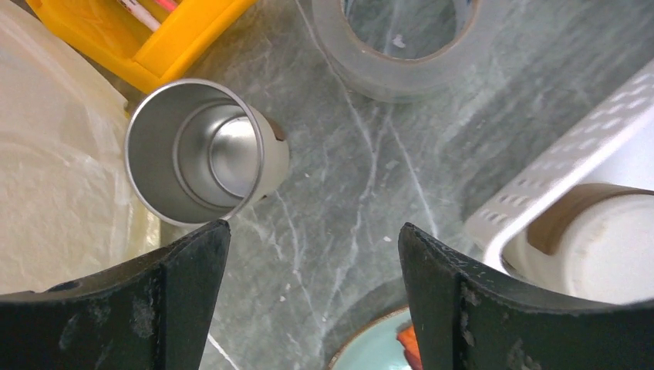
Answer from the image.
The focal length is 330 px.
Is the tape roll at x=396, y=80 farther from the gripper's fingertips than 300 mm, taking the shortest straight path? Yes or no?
No

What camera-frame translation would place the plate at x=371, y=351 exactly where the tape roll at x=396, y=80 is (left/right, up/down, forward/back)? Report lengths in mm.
Right: 8 mm, up: 180 mm, back: 45 mm

